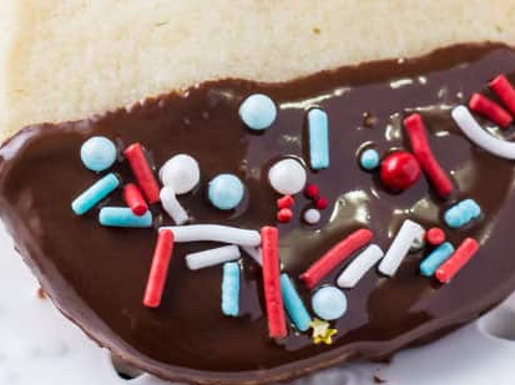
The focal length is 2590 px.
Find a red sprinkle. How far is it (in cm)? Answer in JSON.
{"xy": [273, 283], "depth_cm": 26.7}
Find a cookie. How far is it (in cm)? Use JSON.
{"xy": [267, 107], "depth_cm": 27.4}
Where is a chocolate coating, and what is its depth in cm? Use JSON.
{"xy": [351, 191], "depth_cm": 27.4}
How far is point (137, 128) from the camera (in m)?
0.274
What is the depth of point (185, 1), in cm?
28.2
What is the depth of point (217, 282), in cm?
26.9
